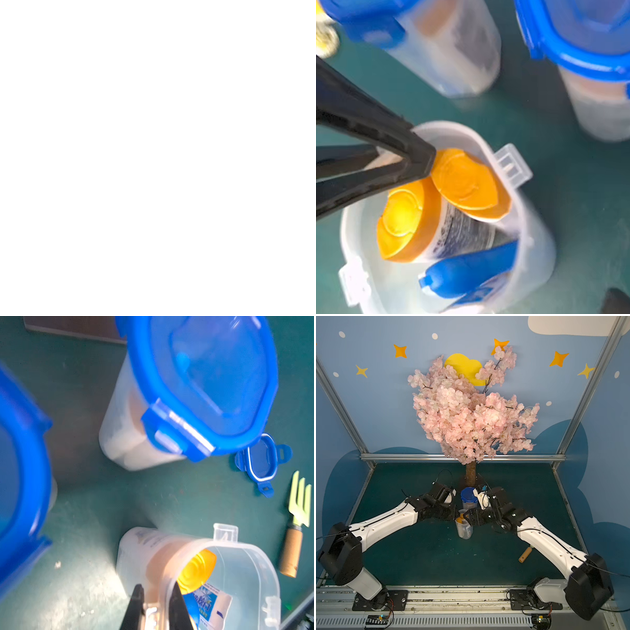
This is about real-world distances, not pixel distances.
### how far away is pixel (580,146) from pixel (566,25)
5.8 inches.

### If I'm looking through this camera, how far away is pixel (419,206)?
6.7 inches.

### For this image, determine the depth of pixel (533,125).
11.5 inches.

### Pixel (496,119) closer than 7 inches to the lens?
No.

### Can you tell how far pixel (333,38) is from the camera?
14.9 inches.

